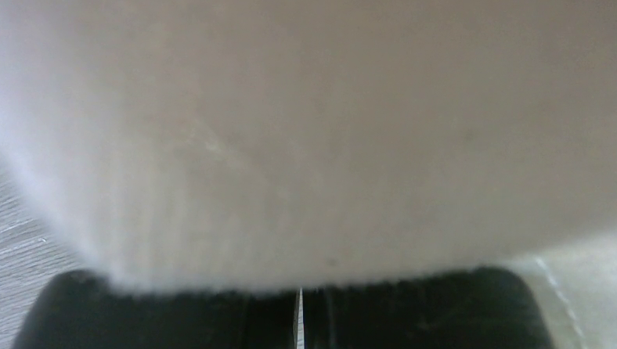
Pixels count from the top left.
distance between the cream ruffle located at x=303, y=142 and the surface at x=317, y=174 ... 15 mm.
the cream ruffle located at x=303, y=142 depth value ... 144 mm.
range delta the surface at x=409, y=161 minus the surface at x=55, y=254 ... -24 mm.
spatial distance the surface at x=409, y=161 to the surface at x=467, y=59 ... 45 mm.
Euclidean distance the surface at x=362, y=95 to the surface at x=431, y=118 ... 30 mm.
